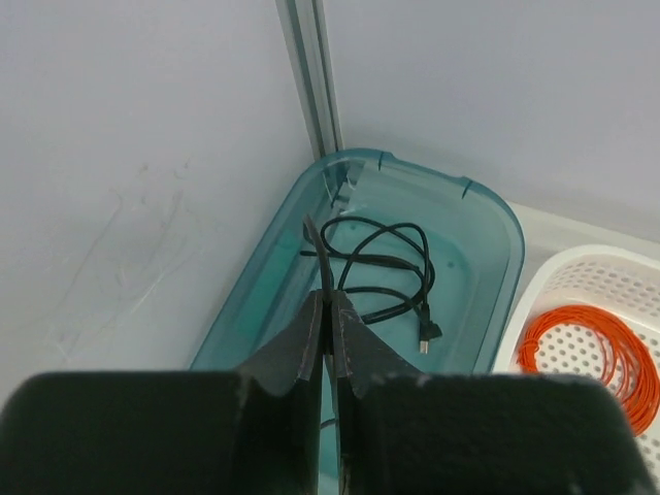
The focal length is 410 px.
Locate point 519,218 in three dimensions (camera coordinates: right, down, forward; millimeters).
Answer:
(228, -44, 492)

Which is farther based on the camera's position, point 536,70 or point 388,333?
point 388,333

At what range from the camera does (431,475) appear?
0.095ft

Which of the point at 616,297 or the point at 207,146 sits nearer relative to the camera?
the point at 207,146

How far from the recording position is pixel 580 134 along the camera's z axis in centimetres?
36.6

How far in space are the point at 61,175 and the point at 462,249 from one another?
398 mm

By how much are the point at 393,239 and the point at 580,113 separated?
221mm

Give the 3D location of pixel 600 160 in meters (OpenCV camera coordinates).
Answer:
(0.257, -0.090, 0.384)

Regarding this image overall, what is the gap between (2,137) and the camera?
179mm

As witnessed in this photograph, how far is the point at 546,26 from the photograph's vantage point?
29.3cm

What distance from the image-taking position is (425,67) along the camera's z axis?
0.367 m

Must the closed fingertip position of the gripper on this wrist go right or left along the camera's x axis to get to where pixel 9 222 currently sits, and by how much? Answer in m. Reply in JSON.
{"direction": "left", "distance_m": 0.154}

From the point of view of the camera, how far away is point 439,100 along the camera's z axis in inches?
15.57

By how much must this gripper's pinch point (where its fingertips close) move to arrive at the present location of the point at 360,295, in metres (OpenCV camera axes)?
(0.034, 0.031, 0.323)

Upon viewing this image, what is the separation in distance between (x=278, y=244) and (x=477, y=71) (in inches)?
10.01

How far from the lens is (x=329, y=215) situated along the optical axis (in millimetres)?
494

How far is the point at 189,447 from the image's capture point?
30 mm

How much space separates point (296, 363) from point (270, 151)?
357 millimetres

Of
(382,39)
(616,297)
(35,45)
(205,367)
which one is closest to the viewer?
(35,45)

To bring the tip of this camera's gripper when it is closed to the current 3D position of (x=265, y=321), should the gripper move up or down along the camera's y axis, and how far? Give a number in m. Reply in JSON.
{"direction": "down", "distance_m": 0.058}

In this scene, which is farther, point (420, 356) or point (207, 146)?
point (420, 356)

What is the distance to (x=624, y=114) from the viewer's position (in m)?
0.331

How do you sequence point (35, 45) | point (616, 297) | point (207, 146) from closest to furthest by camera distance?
point (35, 45)
point (207, 146)
point (616, 297)

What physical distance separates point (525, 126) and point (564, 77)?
63 mm

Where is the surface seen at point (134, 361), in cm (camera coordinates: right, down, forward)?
(-15.5, 8.4, 31.5)

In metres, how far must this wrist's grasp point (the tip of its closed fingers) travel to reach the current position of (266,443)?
0.102

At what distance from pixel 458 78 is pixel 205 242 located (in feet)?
0.886
